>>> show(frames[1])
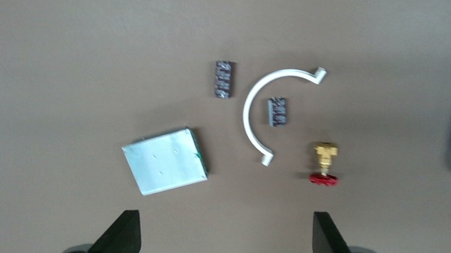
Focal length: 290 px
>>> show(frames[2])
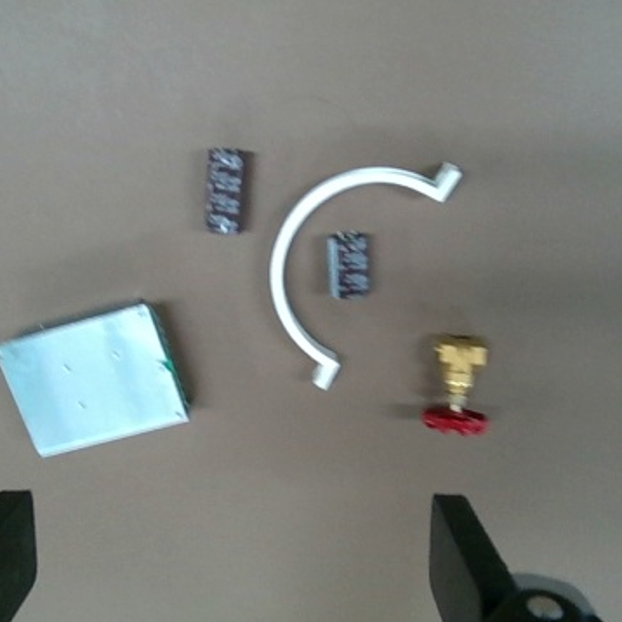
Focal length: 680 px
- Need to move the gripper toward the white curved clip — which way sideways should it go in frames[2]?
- Right
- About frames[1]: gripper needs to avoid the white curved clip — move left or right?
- Left
